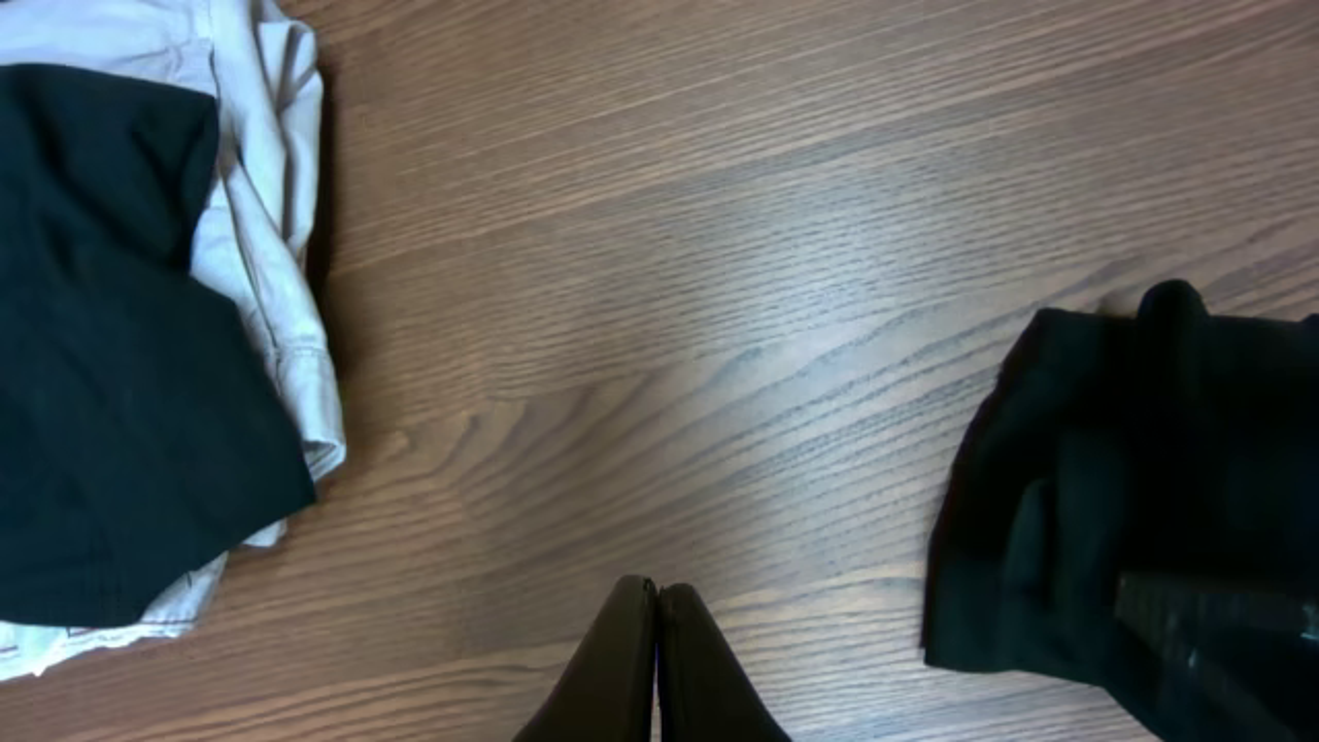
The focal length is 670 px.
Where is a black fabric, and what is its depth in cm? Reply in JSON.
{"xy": [153, 470], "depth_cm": 22.8}
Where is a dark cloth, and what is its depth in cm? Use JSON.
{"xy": [1138, 464], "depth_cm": 29.2}
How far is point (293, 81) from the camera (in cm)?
31.3
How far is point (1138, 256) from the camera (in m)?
0.320
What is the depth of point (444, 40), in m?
0.349
